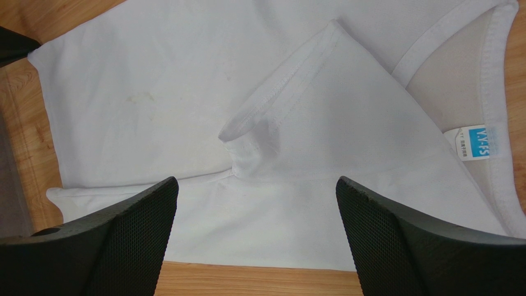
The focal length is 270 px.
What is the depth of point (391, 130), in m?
0.216
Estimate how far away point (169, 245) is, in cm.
35.2
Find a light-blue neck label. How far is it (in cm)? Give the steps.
Location: (483, 142)
Edge pixels: (465, 126), (469, 160)
Size in the image = sqrt((469 - 465)^2 + (160 - 126)^2) = 34 px
Physical size ≈ 2.6 cm
Distance = focal length * physical size / size in the image = 270 * 2.6 / 34 = 20.6 cm
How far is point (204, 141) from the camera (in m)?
0.302
